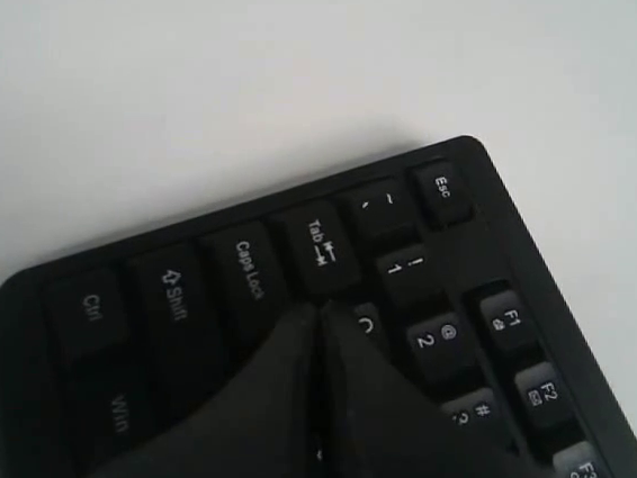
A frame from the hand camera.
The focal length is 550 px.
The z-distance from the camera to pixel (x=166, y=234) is 5.6 in.
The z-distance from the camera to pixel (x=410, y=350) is 5.4 in.
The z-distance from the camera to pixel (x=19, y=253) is 5.8 in.
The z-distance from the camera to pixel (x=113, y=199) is 6.1 in.
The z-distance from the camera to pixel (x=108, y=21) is 6.8 in.
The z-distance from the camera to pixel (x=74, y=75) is 6.5 in.
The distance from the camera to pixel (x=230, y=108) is 6.7 in.
